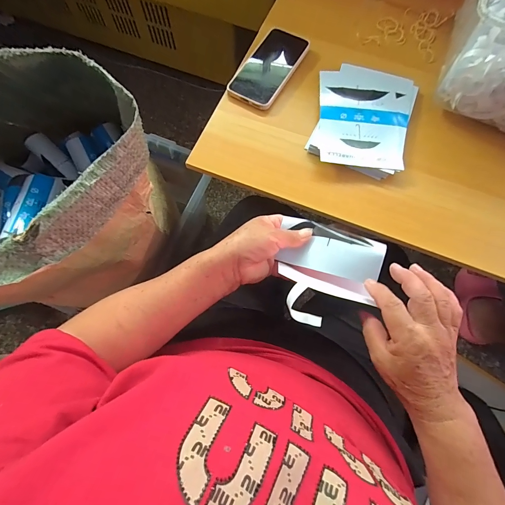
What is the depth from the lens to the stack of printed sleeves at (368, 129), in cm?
43.5
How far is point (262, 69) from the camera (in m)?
0.46
